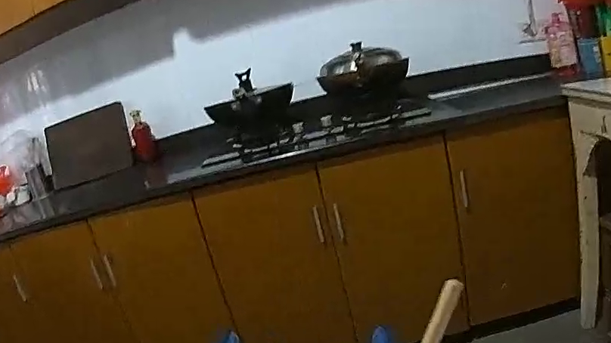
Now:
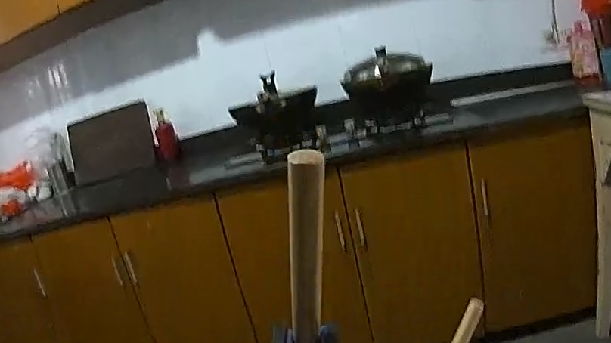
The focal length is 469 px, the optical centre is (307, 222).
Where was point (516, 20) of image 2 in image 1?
[493, 12]
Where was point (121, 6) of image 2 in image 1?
[96, 7]
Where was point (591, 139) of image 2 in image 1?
[571, 128]
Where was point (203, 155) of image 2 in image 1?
[180, 155]
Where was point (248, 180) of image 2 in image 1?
[225, 178]
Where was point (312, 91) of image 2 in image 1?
[288, 87]
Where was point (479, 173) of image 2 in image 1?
[458, 165]
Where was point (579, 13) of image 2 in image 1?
[556, 5]
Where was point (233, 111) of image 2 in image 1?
[209, 109]
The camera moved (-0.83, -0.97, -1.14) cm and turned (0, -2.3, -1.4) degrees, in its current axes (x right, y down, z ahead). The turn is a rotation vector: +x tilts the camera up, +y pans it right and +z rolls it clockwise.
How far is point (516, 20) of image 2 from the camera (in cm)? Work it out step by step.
Same point in image 1: (493, 12)
Lens distortion: too large to triangulate
Depth by eye ≈ 163.8 cm
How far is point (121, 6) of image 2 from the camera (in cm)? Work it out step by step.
Same point in image 1: (96, 7)
Lens distortion: too large to triangulate
Depth by eye ≈ 162.5 cm
